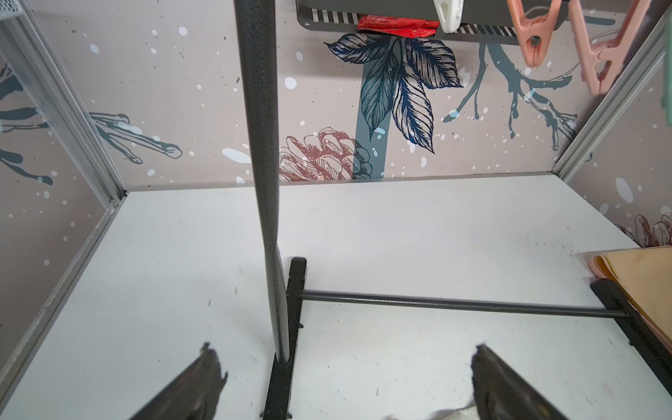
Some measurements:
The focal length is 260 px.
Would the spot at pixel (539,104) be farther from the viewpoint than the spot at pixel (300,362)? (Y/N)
Y

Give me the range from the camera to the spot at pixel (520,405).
Depth: 6.8 cm.

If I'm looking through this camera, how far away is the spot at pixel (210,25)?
Close to 45.7 cm.

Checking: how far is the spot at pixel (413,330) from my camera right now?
Approximately 39.9 cm.

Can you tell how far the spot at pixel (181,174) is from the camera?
61.2 cm from the camera.

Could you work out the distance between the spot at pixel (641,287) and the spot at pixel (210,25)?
roughly 89.9 cm

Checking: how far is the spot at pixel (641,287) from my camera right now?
Around 46.5 cm.

